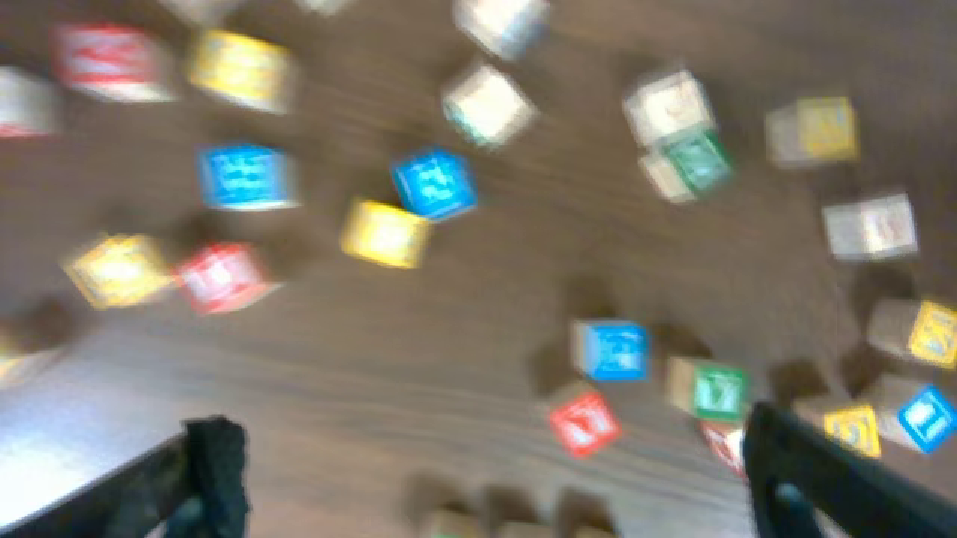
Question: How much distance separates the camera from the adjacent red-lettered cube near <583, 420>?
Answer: About 11.0 inches.

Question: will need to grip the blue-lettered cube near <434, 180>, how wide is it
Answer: About 1.6 inches.

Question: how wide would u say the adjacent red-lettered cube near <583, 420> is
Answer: About 1.3 inches.

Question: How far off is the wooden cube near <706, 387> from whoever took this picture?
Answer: About 11.1 inches.

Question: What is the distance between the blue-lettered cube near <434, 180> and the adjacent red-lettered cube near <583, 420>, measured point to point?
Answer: About 6.3 inches.

